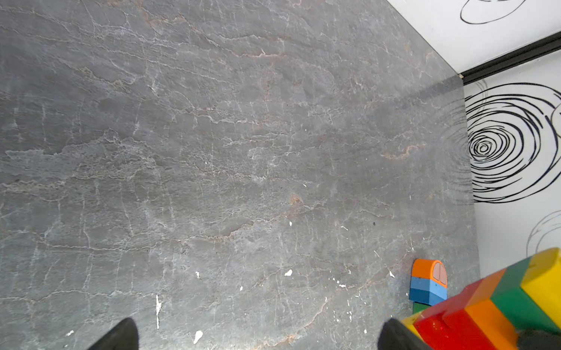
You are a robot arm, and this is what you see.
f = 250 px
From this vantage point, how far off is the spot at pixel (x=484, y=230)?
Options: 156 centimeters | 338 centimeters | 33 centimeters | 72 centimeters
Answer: 72 centimeters
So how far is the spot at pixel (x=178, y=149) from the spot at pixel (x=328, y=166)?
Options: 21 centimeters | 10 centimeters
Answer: 21 centimeters
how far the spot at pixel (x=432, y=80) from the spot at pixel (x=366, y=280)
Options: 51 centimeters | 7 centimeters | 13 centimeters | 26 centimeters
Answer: 51 centimeters
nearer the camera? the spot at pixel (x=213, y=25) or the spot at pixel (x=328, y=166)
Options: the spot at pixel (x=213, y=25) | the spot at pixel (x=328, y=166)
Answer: the spot at pixel (x=213, y=25)
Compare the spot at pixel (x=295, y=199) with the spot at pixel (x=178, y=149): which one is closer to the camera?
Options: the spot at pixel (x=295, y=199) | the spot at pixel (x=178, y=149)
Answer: the spot at pixel (x=178, y=149)
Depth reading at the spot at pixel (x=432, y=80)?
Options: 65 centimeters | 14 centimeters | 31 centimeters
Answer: 65 centimeters
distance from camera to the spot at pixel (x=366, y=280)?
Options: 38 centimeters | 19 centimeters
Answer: 38 centimeters
